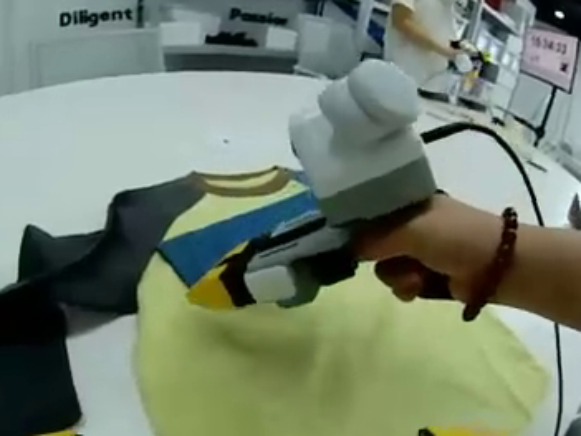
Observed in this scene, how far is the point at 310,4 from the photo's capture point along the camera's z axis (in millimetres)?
2804

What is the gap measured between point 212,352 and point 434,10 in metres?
1.736

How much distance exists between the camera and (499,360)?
0.287m

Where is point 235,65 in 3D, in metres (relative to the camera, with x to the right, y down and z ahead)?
(-0.390, -1.229, 2.603)

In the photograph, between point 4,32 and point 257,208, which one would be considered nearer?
point 257,208

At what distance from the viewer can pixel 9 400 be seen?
0.155 metres

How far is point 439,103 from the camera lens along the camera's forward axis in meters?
1.580

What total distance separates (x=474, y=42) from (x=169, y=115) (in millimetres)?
3689

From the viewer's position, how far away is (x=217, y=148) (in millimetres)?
534

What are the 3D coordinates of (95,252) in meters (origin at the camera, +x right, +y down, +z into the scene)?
(-0.156, 0.024, 0.251)

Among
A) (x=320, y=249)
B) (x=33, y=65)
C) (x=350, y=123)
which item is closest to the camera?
(x=350, y=123)

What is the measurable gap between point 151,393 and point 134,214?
0.199 metres

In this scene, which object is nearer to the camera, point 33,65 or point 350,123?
point 350,123

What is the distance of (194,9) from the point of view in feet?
7.604

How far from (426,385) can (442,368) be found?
0.094 feet

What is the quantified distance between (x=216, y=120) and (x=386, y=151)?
53.7 centimetres

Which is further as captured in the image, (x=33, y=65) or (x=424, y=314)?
(x=33, y=65)

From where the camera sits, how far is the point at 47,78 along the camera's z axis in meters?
0.837

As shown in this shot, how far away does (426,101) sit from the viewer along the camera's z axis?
4.790ft

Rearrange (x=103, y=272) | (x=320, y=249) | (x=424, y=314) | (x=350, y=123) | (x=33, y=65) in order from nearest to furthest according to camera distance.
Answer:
(x=350, y=123) < (x=320, y=249) < (x=103, y=272) < (x=424, y=314) < (x=33, y=65)

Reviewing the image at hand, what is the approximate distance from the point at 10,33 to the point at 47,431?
261.5 centimetres

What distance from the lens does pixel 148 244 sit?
1.033ft

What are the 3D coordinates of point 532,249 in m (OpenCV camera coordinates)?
(0.133, 0.010, 0.158)
